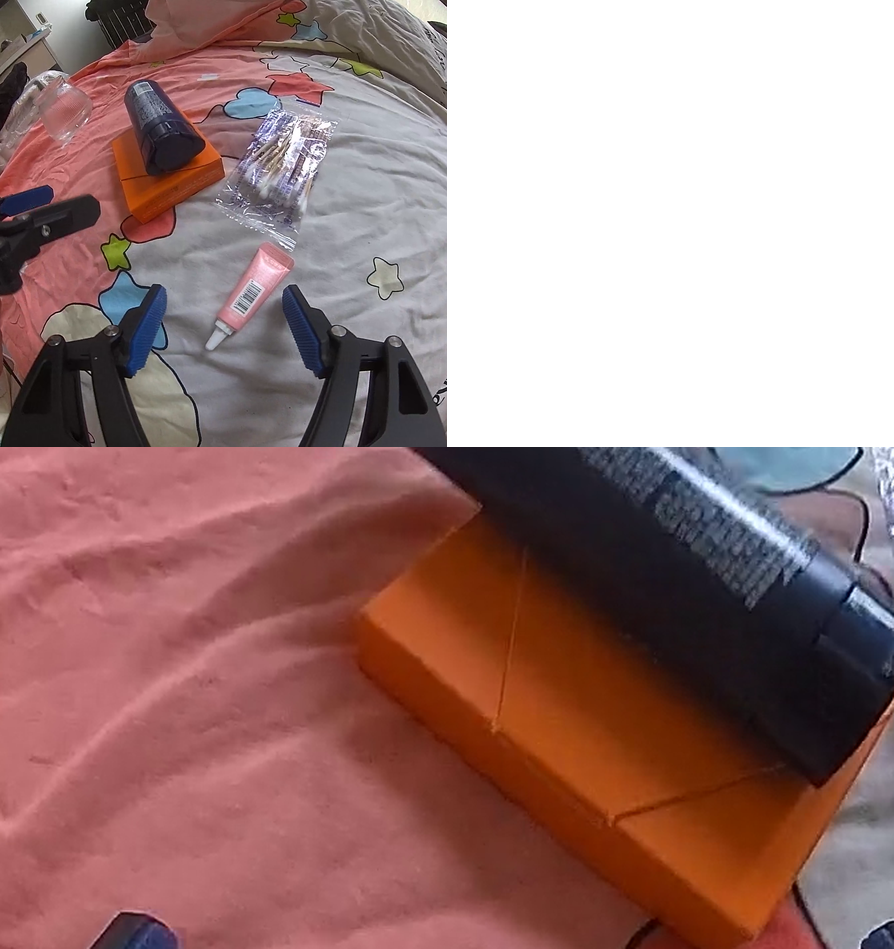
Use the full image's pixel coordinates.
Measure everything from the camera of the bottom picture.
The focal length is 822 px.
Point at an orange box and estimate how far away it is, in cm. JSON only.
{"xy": [588, 762], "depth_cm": 15.2}
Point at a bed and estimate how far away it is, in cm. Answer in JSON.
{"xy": [15, 605], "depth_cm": 16.7}
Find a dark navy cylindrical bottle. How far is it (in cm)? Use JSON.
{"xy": [627, 528], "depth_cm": 14.7}
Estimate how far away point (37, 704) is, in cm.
15.8
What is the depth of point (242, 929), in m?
0.146
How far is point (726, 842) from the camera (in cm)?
15.0
